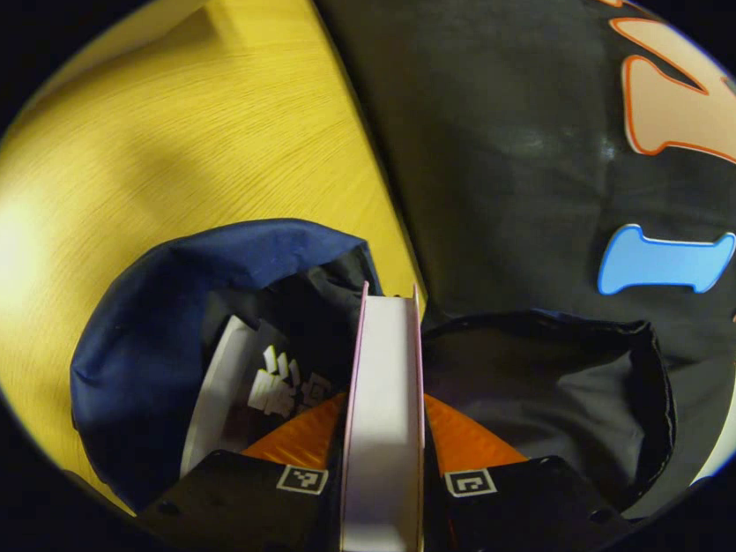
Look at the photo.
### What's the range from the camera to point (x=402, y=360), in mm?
The depth is 129 millimetres.

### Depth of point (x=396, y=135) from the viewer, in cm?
30.3 centimetres from the camera.

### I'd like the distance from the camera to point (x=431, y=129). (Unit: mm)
Its depth is about 274 millimetres.

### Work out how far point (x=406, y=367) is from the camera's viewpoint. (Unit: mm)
It's 125 millimetres away.

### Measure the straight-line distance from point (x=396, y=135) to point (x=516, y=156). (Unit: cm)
Close to 14.5 centimetres.

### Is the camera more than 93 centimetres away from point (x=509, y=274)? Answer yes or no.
no

